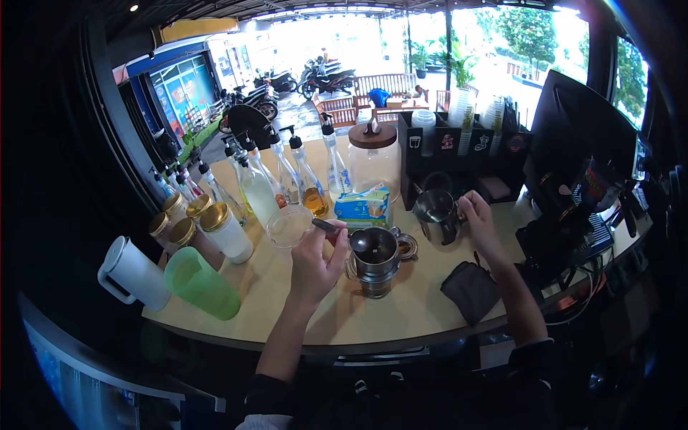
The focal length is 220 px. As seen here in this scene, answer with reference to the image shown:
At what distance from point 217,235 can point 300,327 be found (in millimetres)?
371

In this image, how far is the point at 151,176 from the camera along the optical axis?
1.780ft

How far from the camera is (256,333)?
459 mm

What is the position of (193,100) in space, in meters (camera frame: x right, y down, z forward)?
(-5.540, -4.345, 5.503)

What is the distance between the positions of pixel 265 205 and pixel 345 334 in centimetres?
36.7

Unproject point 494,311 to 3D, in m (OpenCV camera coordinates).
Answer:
(0.331, 0.204, 0.390)

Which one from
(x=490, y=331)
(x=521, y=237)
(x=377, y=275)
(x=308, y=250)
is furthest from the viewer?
(x=490, y=331)

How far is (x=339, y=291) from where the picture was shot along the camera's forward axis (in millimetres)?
490

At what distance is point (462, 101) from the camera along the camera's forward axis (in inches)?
17.35

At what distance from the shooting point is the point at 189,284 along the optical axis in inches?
13.31

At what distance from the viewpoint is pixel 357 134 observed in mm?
525

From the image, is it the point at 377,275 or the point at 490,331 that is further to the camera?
the point at 490,331

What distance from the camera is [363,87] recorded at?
444.8 cm

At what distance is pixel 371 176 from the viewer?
2.393ft

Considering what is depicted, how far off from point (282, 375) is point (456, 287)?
0.402 m

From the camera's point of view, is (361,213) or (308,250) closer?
(308,250)

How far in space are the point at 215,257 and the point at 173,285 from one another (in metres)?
0.239

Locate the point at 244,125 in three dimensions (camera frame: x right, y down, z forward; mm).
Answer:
(-596, -552, 1073)

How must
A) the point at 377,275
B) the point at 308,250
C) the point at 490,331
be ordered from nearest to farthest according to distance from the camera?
the point at 308,250 → the point at 377,275 → the point at 490,331

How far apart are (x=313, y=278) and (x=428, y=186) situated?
1.552ft

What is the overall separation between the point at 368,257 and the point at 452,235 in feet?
0.582

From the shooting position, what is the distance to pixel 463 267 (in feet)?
1.561
